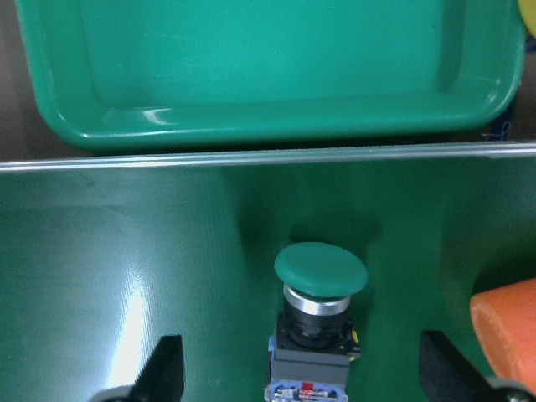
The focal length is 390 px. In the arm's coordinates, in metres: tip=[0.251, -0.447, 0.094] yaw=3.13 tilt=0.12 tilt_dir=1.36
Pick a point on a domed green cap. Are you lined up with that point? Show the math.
Domed green cap: pixel (321, 270)
Where the gripper would land: (298, 337)
Offset right in the picture ~ 0.010 m
Offset up in the picture ~ 0.027 m
Picture right, in the arm's axes = (cos(yaw), sin(yaw)) = (cos(3.13), sin(3.13)) = (-1.000, 0.012)
Picture up, in the arm's axes = (-sin(yaw), cos(yaw)) = (-0.012, -1.000)
Move = offset right * picture right + offset up * picture up = 0.010 * (-1.000, 0.012) + 0.027 * (-0.012, -1.000) = (-0.010, -0.027) m
New position = tip + move = (0.251, -0.447) + (-0.010, -0.027) = (0.241, -0.474) m
Distance to move = sqrt((-0.010)**2 + (-0.027)**2) = 0.029 m
Lined up (within 0.02 m)? 0.029 >= 0.02, so no
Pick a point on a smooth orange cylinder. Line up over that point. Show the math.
Smooth orange cylinder: pixel (503, 311)
Where the gripper would land: (298, 337)
Offset right in the picture ~ 0.082 m
Offset up in the picture ~ 0.012 m
Picture right, in the arm's axes = (cos(yaw), sin(yaw)) = (cos(3.13), sin(3.13)) = (-1.000, 0.012)
Picture up, in the arm's axes = (-sin(yaw), cos(yaw)) = (-0.012, -1.000)
Move = offset right * picture right + offset up * picture up = 0.082 * (-1.000, 0.012) + 0.012 * (-0.012, -1.000) = (-0.082, -0.011) m
New position = tip + move = (0.251, -0.447) + (-0.082, -0.011) = (0.169, -0.458) m
Distance to move = sqrt((-0.082)**2 + (-0.011)**2) = 0.083 m
Lined up already (within 0.02 m)? 0.083 >= 0.02, so no
